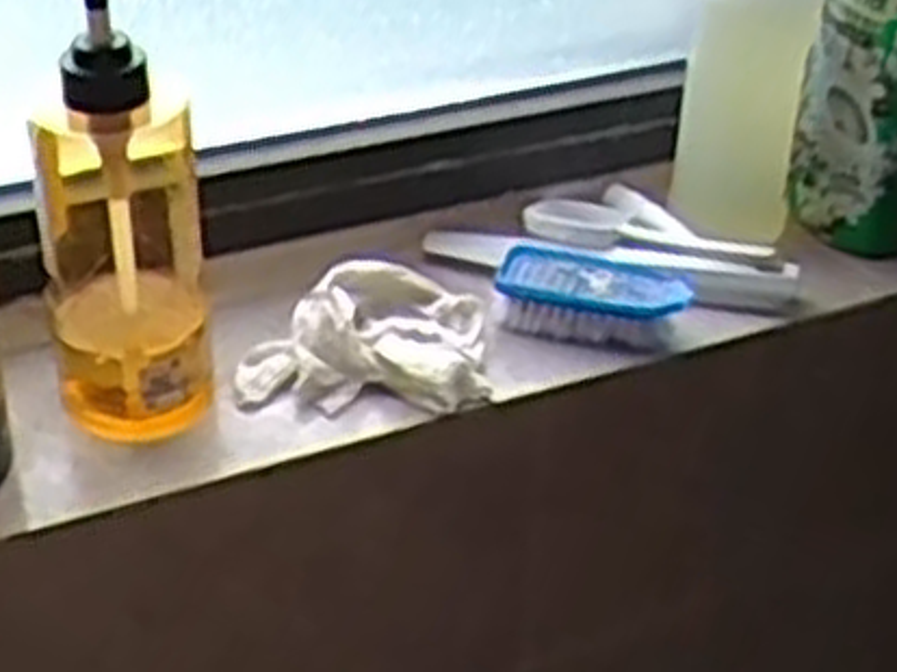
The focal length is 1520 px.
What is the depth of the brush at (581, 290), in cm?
76.4
